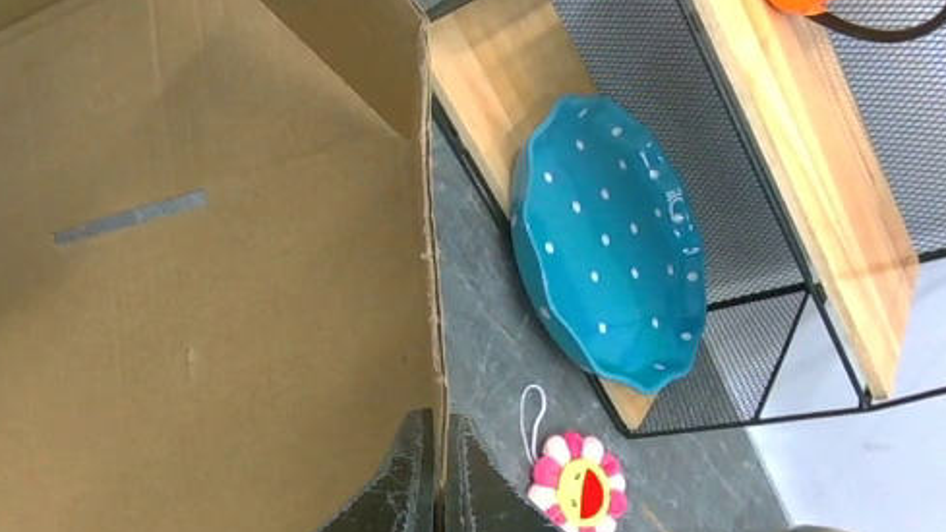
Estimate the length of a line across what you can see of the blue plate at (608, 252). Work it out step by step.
Real size ≈ 19.2 cm
Opposite edges: (559, 101), (655, 391)
Size in the image = √((655 − 559)² + (391 − 101)²) = 305 px
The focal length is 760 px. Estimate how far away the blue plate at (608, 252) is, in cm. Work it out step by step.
Depth = focal length × real size ÷ size in the image = 760 × 19.2 ÷ 305 = 47.8 cm
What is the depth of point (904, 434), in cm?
59.8
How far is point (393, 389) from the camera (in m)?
0.17
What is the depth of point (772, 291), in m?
0.57
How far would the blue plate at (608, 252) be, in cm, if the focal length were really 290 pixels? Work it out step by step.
Depth = focal length × real size ÷ size in the image = 290 × 19.2 ÷ 305 = 18.3 cm
